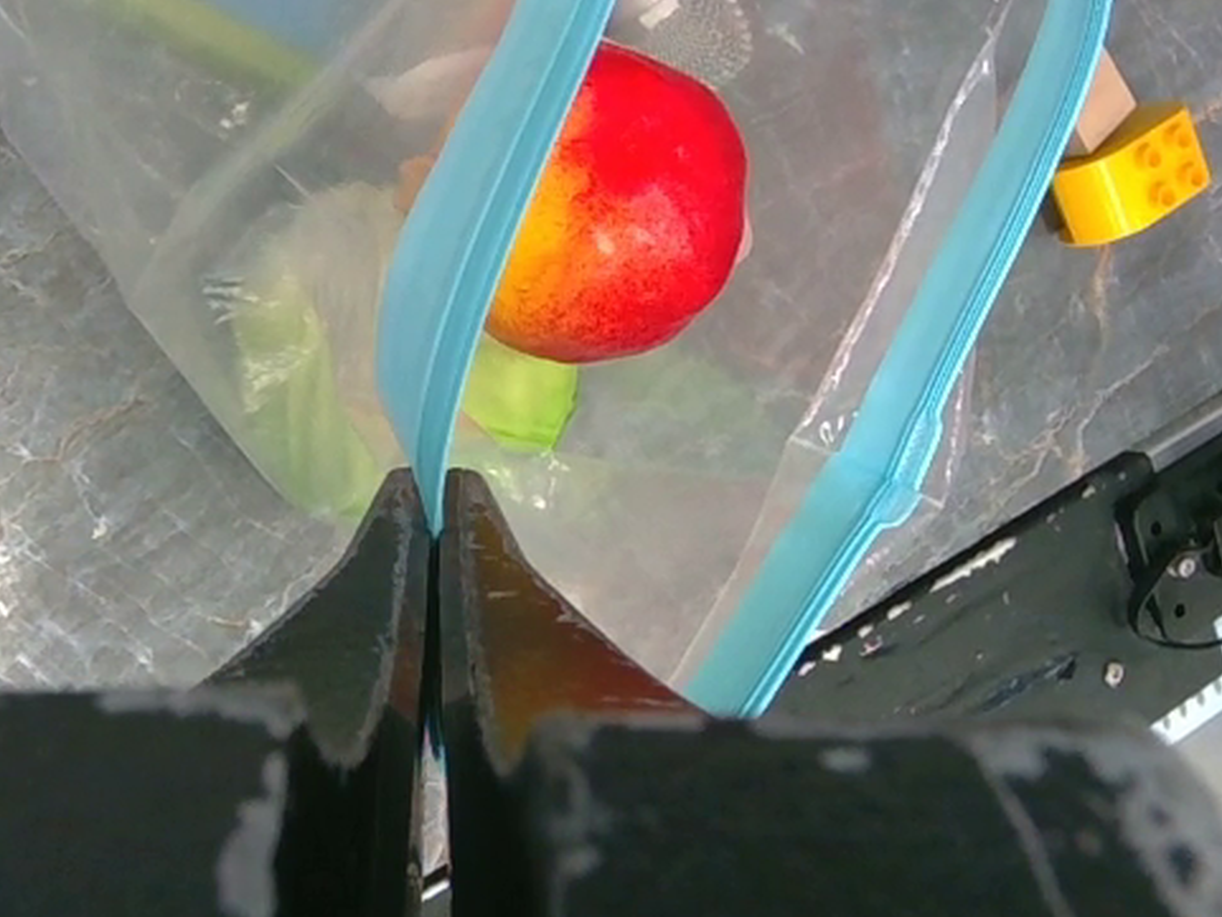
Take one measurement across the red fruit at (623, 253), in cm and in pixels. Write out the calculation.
True size ~ 6.6 cm
Edges: (576, 361), (698, 82)
Size in the image = sqrt((698 - 576)**2 + (361 - 82)**2) = 305 px
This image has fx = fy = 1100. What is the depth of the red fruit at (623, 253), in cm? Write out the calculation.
Distance from the camera = focal length * true size / size in the image = 1100 * 6.6 / 305 = 23.8 cm
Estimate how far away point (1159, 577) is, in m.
0.460
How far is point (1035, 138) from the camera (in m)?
0.196
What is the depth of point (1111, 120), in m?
0.410
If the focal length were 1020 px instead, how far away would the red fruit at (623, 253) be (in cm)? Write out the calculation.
Distance from the camera = focal length * true size / size in the image = 1020 * 6.6 / 305 = 22.1 cm
